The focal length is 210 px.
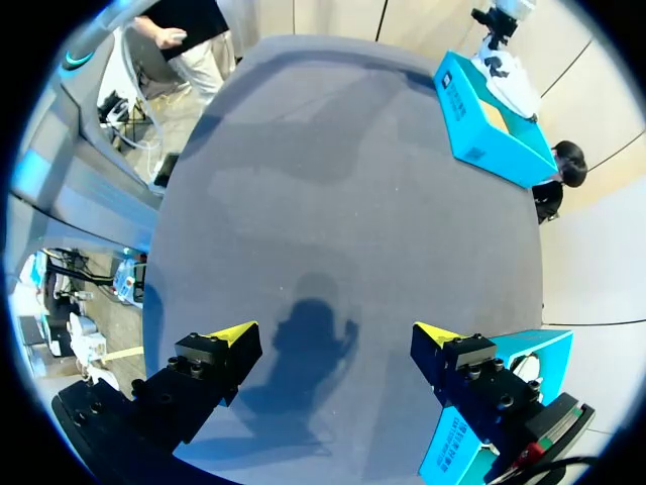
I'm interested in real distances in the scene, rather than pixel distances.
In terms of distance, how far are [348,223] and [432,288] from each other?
0.626 feet

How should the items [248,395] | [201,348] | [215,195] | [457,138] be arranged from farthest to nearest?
[457,138], [215,195], [248,395], [201,348]

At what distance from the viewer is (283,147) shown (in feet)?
1.260

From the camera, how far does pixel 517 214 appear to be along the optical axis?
0.408 meters

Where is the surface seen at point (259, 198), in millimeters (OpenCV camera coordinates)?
(-138, -90, 359)

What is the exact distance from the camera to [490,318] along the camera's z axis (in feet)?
1.144

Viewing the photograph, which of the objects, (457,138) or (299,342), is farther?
(457,138)

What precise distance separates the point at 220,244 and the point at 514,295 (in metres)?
0.638

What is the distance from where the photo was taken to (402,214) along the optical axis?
14.75 inches

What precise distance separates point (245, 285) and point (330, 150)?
0.979ft

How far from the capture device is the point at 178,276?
12.49 inches

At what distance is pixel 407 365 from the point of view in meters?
0.322

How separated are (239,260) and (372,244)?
230mm

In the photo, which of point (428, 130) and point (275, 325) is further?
point (428, 130)

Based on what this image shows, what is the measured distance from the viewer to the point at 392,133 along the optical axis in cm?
41.3

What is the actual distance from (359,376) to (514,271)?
0.423 meters

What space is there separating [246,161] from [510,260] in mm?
624

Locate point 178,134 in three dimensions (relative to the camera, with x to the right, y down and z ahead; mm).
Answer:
(-1319, -946, 1210)

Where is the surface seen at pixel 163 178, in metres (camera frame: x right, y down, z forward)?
(-0.883, -0.357, 0.769)

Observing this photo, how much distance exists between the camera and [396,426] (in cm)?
29.3

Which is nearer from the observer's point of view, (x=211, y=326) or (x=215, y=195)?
(x=211, y=326)

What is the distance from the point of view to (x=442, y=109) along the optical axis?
0.451 meters

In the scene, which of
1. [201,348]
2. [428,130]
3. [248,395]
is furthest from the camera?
[428,130]
